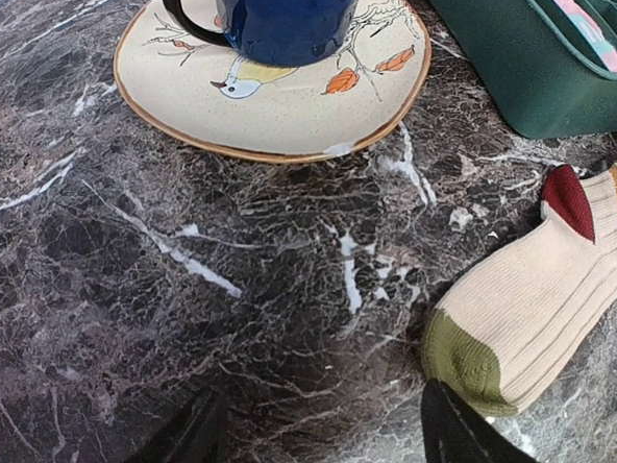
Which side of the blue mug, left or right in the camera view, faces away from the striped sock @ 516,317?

left

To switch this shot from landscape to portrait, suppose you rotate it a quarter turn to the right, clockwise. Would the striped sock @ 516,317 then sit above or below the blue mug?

below

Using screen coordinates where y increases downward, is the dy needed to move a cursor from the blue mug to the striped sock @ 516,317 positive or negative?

positive

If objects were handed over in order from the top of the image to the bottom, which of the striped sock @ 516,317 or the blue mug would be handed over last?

the striped sock

